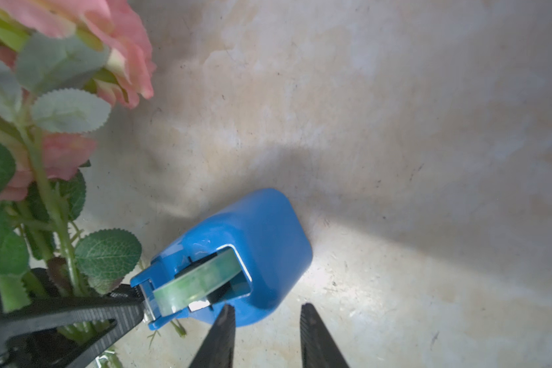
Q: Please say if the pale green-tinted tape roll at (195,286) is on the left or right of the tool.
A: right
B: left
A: B
